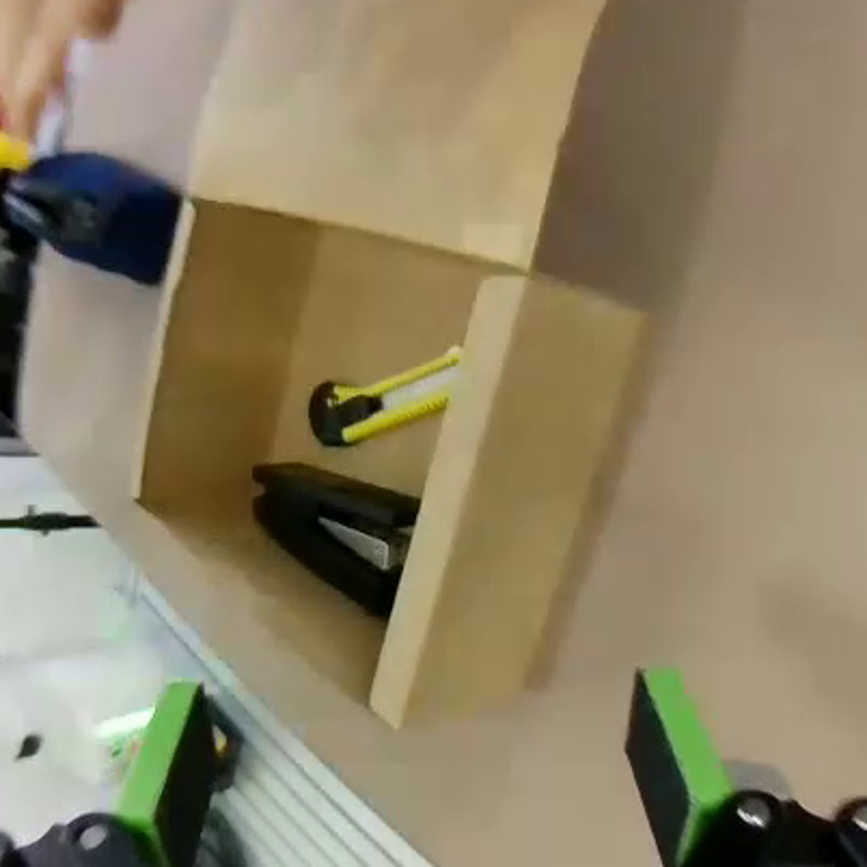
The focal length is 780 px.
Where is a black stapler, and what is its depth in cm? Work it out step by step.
Position in the image: (348, 527)
Endpoints: (313, 573), (342, 475)
Apparent size = sqrt((342 - 313)^2 + (573 - 475)^2) = 102 px
True size ≈ 5.6 cm
Depth = focal length * true size / apparent size = 780 * 5.6 / 102 = 42.8 cm
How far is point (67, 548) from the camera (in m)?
1.135
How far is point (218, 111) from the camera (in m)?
0.382
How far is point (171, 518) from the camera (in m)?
0.434
